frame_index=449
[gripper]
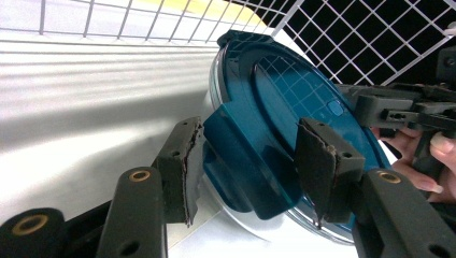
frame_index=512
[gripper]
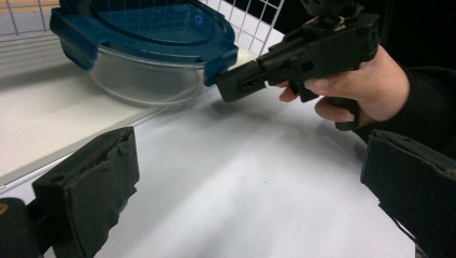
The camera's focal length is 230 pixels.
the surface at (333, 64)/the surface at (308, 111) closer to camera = The surface at (333, 64)
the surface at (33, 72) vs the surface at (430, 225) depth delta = 14 centimetres
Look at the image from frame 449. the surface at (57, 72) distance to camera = 14 centimetres
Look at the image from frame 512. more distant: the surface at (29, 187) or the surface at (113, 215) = The surface at (29, 187)
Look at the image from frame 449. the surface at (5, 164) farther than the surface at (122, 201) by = 5 centimetres
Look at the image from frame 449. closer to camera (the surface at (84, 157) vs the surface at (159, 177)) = The surface at (159, 177)
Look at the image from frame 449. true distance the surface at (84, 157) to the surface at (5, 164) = 3 centimetres
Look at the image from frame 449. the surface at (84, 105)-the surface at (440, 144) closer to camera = The surface at (84, 105)
